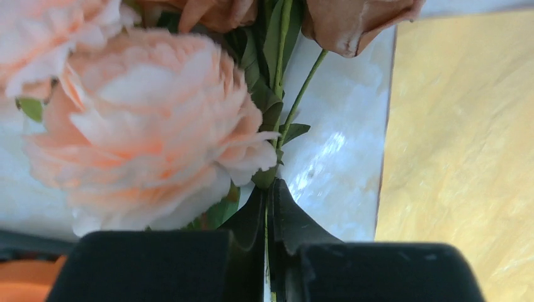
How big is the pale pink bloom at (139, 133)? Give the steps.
True size ~ 6.9 cm
Opposite edges: (59, 187), (236, 68)
Size in the image = sqrt((236 - 59)**2 + (187 - 68)**2) = 213 px
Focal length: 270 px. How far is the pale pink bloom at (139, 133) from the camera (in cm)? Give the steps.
Depth = focal length * true size / size in the image = 270 * 6.9 / 213 = 8.7 cm
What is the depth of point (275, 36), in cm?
11.4
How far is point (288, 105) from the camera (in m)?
0.135
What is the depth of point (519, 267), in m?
0.196
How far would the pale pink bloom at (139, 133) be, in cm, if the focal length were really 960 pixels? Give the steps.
Depth = focal length * true size / size in the image = 960 * 6.9 / 213 = 31.1 cm
